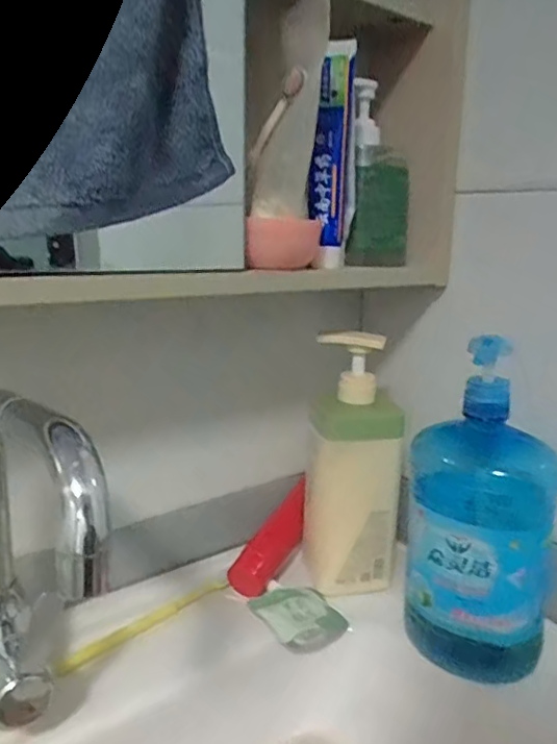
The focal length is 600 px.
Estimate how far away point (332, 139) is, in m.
0.48
